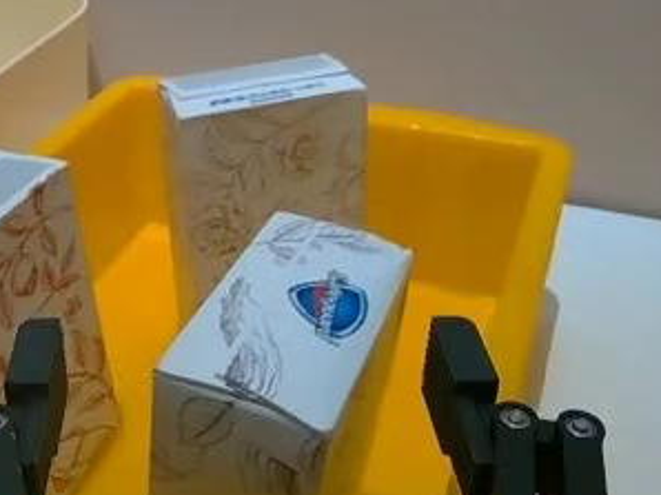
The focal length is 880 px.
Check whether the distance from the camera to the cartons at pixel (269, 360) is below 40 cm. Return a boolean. True
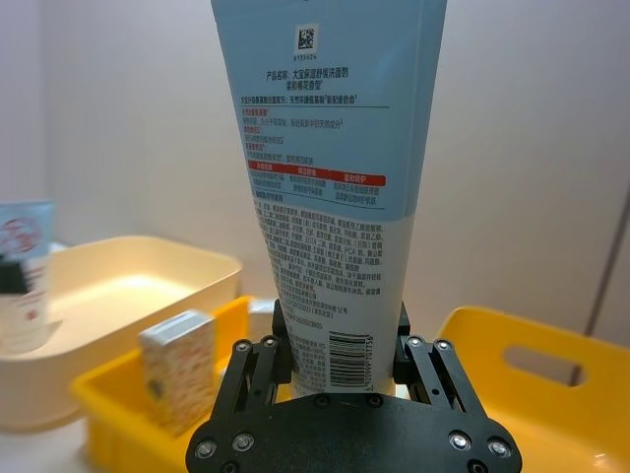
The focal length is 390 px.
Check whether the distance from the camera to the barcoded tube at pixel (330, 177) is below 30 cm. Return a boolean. True
